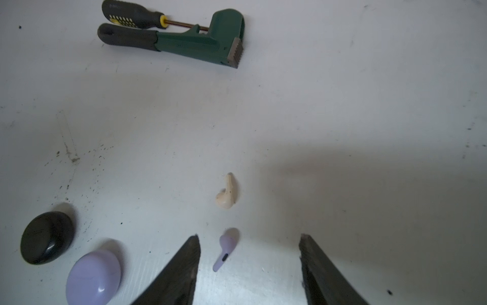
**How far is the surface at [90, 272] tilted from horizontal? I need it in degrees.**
5

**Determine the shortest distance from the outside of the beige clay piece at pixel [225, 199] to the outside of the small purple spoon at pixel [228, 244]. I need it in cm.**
2.4

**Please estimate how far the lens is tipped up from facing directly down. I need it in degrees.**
18

